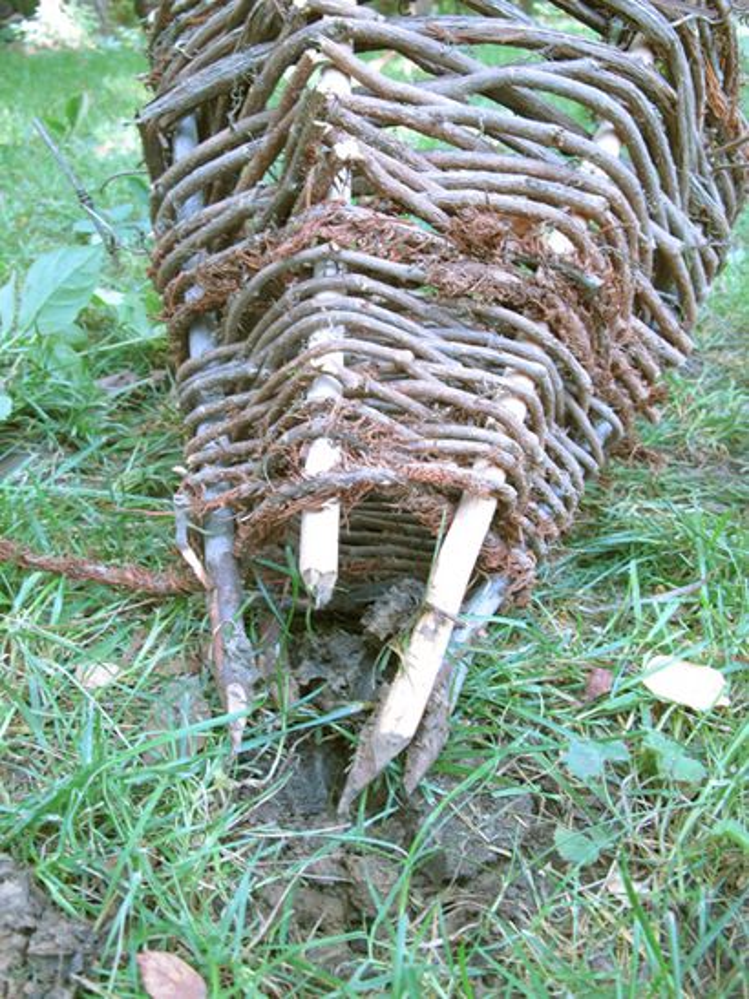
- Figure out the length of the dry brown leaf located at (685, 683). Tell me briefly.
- 5.0 cm end to end.
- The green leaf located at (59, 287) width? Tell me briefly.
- 5.2 cm
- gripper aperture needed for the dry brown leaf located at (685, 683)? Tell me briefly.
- My estimate is 2.5 cm.
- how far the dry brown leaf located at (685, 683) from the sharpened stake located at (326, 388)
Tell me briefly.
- Around 27.6 cm.
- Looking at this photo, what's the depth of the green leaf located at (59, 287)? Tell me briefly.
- 124.0 cm.
